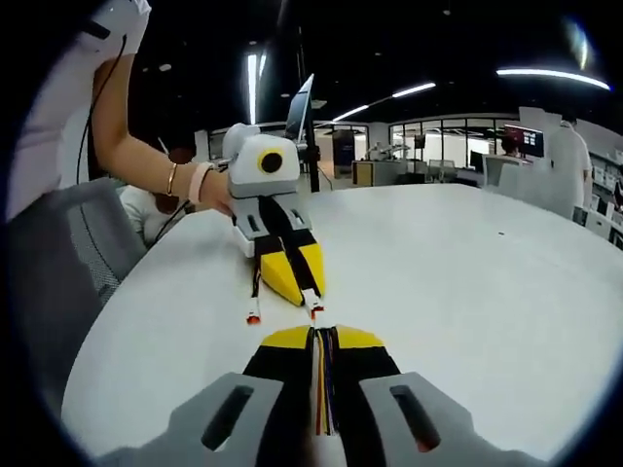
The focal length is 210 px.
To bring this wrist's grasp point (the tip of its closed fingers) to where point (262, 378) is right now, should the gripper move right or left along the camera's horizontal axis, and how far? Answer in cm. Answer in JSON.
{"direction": "left", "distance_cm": 3.1}

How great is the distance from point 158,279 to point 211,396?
23.4cm

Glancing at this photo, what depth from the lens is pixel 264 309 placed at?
0.162m

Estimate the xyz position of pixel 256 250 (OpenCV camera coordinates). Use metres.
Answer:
(-0.056, 0.012, 0.180)

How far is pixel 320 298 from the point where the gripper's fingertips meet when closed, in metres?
0.046

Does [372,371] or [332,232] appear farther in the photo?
[332,232]

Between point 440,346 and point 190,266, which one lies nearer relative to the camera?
point 440,346

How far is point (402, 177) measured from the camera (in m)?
4.595

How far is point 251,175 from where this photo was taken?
18.7cm

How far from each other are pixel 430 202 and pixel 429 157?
18.136 ft

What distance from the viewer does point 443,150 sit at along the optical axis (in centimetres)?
436.6

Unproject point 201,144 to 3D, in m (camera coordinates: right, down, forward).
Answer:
(-3.416, -2.693, 4.856)

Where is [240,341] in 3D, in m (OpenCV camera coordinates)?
(-0.056, 0.076, 0.129)

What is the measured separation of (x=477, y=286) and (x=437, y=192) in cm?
58.8

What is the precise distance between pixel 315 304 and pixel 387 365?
0.321 feet

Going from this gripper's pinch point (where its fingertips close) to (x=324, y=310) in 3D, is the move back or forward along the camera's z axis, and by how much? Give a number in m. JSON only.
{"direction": "forward", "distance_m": 0.031}

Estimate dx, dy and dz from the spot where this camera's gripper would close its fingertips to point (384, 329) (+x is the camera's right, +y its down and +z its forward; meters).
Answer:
(0.037, 0.012, 0.006)

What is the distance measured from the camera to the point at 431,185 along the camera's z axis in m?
0.778

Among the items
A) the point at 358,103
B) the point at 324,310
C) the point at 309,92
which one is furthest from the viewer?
the point at 358,103

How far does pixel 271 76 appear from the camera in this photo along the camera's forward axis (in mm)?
3112

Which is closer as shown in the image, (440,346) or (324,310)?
(440,346)

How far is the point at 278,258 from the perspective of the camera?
176mm

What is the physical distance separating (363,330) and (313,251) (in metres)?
0.087

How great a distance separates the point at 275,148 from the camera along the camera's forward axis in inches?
7.08

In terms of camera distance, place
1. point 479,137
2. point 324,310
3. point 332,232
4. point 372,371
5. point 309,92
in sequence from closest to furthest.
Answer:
point 372,371
point 324,310
point 332,232
point 309,92
point 479,137

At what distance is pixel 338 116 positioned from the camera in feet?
17.027

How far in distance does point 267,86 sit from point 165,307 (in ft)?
15.951
